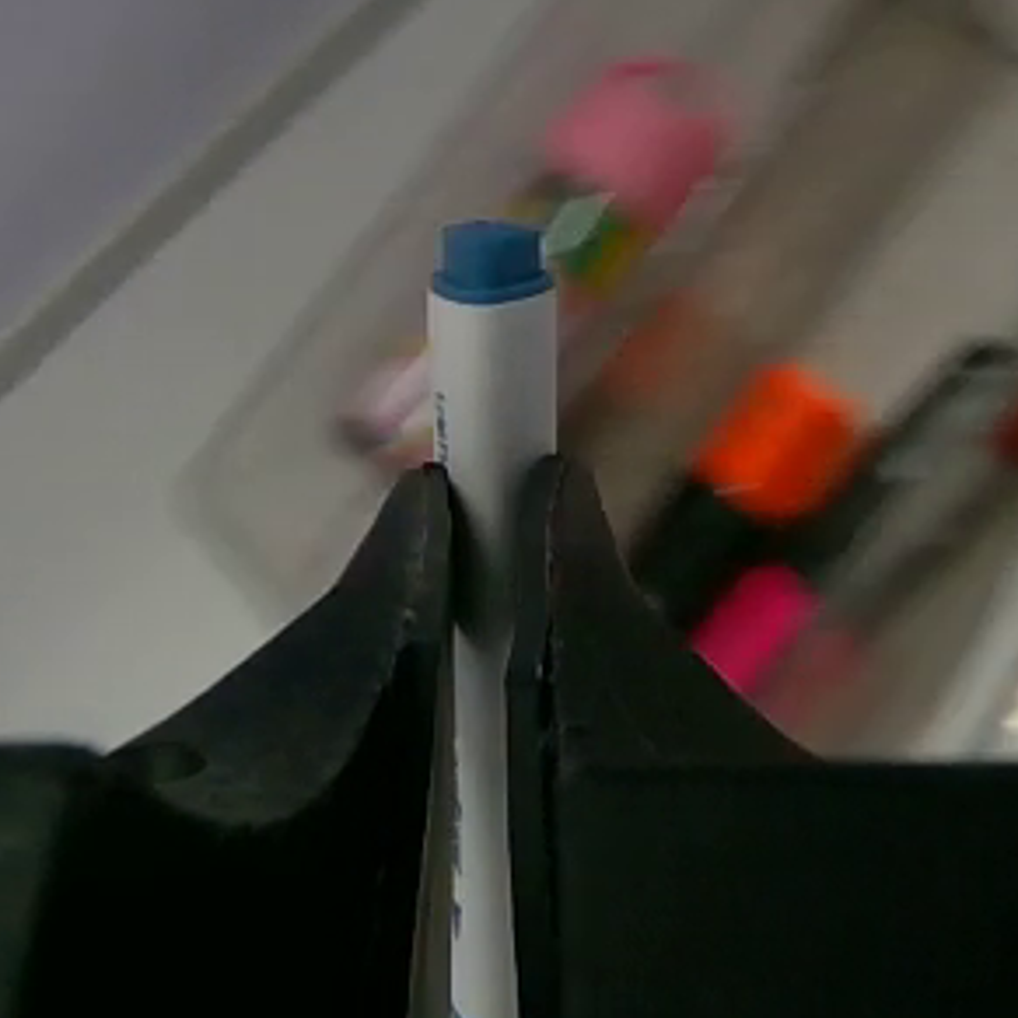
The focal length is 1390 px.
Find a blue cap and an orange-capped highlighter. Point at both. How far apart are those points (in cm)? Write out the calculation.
Blue cap: pixel (488, 260), depth ≈ 12.8 cm
Orange-capped highlighter: pixel (774, 456), depth ≈ 32.2 cm
Difference in the image plane ≈ 6.8 cm
Depth difference = 32.2 - 12.8 = 19.4 cm
Distance = sqrt(difference in the image plane^2 + depth difference^2) = sqrt(6.8^2 + 19.4^2) = 20.6 cm
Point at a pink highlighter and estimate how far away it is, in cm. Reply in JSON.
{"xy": [634, 141], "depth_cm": 35.1}
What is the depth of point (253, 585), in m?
0.41
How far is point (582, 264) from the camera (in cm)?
35.0
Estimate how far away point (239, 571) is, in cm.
41.9
